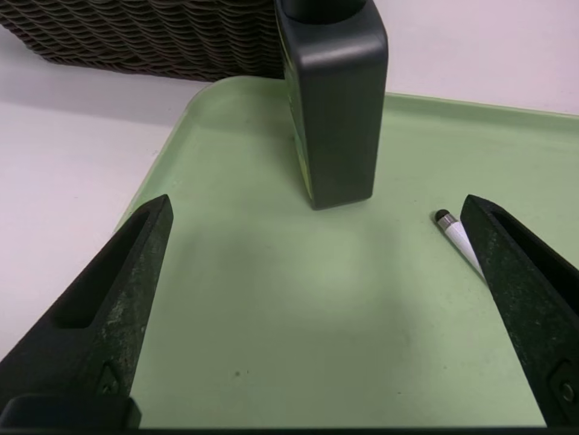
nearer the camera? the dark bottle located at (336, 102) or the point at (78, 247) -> The dark bottle located at (336, 102).
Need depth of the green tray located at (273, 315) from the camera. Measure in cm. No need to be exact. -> 19 centimetres.
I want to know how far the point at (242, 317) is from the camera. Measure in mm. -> 195 millimetres.
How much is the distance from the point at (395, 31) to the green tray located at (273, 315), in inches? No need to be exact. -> 9 inches.
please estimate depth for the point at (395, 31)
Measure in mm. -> 300 millimetres.
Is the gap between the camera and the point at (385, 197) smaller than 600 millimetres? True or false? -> True.
